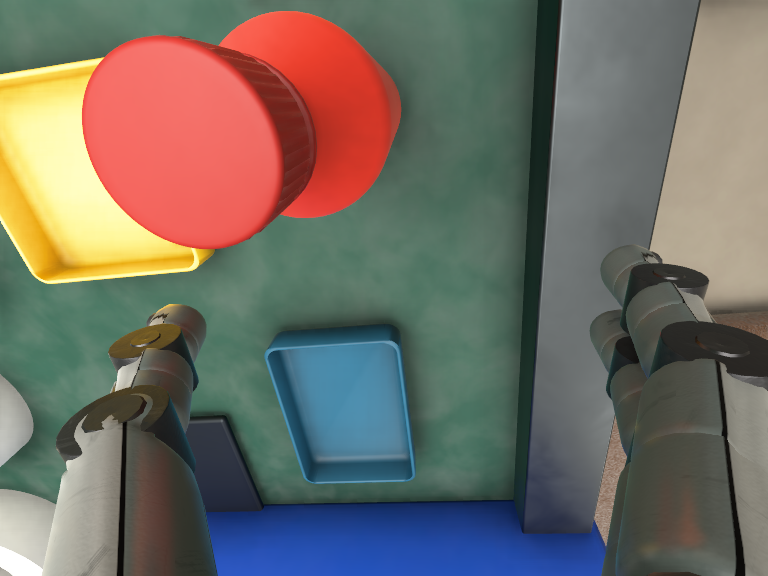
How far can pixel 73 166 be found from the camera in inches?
9.52

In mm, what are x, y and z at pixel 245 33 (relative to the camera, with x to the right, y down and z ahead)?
(-31, -58, 85)

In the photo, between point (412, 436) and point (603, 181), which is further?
point (412, 436)

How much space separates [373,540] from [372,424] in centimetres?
11.7

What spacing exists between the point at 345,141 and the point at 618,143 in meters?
0.168

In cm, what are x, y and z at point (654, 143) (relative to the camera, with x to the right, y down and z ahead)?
(13.6, -7.2, 18.8)

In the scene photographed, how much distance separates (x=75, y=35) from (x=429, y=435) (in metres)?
0.373

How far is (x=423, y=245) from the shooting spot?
0.257m

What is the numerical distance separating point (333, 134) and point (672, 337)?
79 mm

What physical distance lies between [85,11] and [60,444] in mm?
250

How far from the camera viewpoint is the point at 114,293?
29.0cm

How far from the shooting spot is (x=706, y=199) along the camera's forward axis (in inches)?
36.17

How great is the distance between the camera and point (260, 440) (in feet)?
1.167

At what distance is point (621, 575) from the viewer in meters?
0.043

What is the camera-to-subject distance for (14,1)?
0.207 meters

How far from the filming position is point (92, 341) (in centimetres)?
31.3

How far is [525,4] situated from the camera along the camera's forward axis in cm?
19.4

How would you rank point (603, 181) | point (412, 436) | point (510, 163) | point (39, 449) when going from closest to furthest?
point (603, 181), point (510, 163), point (412, 436), point (39, 449)

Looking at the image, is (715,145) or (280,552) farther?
(715,145)

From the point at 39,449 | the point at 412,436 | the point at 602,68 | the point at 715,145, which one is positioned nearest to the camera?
the point at 602,68

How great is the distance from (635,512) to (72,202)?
1.079 ft

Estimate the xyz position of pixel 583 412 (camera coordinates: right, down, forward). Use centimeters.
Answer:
(14.4, 9.0, 27.0)

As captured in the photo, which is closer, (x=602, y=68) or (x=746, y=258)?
(x=602, y=68)
